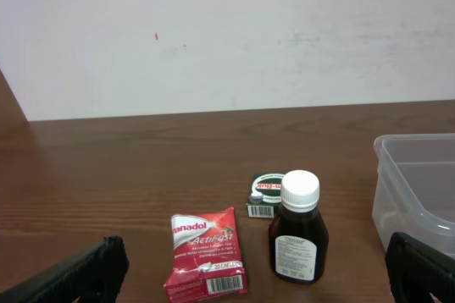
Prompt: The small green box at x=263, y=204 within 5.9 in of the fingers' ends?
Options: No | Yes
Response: No

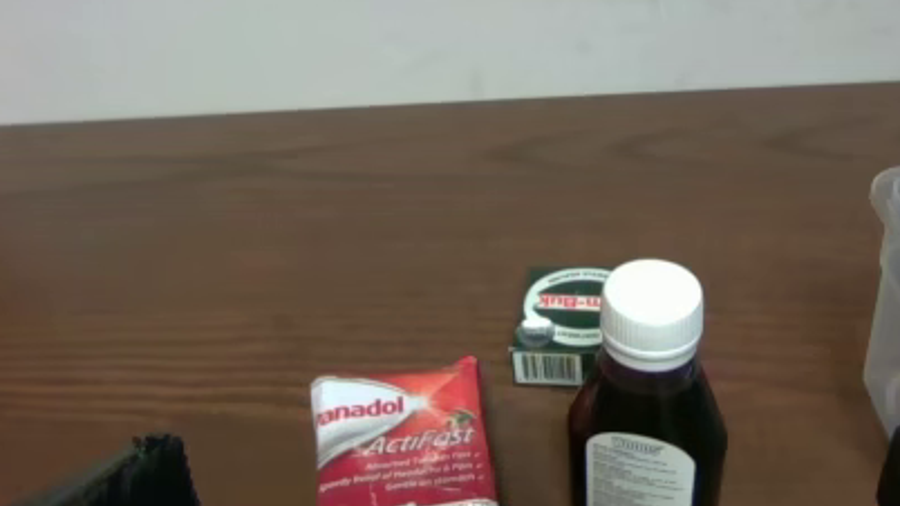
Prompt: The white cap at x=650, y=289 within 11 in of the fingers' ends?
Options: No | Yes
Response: Yes

